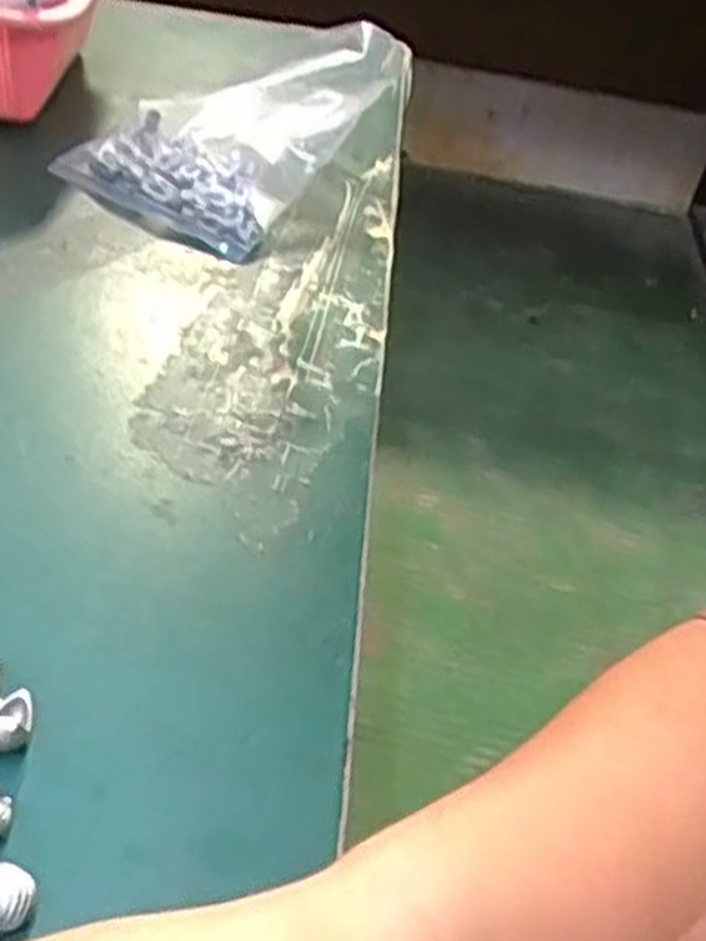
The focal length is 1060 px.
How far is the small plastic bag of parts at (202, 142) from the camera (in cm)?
62.1
